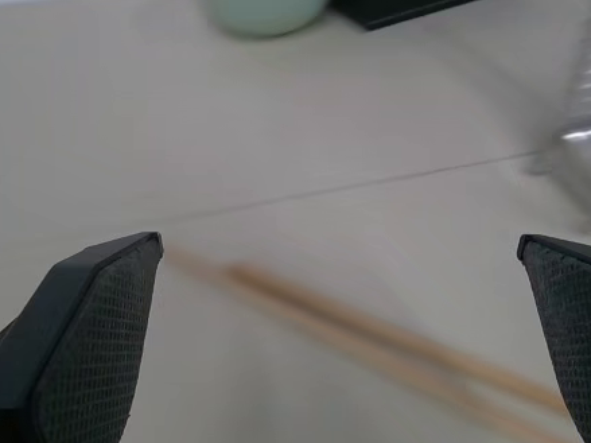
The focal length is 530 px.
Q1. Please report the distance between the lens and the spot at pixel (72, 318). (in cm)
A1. It's roughly 6.6 cm from the lens.

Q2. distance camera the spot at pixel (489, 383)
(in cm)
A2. It's roughly 22.1 cm from the lens.

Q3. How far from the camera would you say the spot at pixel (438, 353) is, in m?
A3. 0.233 m from the camera.

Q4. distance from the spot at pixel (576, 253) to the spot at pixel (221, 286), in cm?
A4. approx 19.9 cm

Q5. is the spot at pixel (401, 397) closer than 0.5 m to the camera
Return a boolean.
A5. True

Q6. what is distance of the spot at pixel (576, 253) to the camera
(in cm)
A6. About 8.4 cm.

